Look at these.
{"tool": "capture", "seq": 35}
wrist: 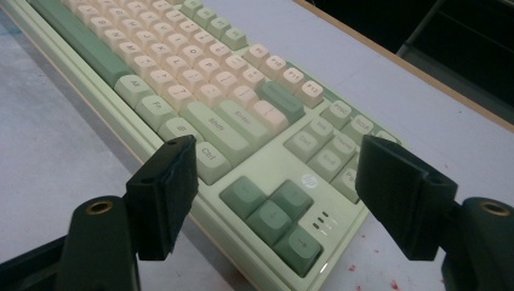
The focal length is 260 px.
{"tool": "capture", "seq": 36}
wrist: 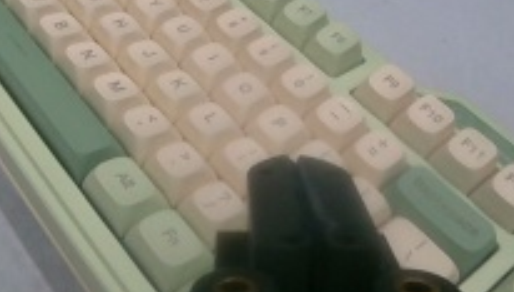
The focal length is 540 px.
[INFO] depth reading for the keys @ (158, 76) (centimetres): 19.6
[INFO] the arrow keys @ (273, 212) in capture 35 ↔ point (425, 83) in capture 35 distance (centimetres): 35.5
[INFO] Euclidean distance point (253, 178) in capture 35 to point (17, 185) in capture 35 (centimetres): 12.3
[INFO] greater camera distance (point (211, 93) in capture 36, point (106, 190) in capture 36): point (211, 93) in capture 36
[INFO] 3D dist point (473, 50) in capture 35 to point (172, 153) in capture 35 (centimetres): 169.9
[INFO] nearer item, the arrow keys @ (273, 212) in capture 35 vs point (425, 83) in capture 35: arrow keys @ (273, 212) in capture 35
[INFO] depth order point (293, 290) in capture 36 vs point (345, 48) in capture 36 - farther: point (345, 48) in capture 36
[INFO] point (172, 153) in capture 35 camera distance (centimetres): 8.3
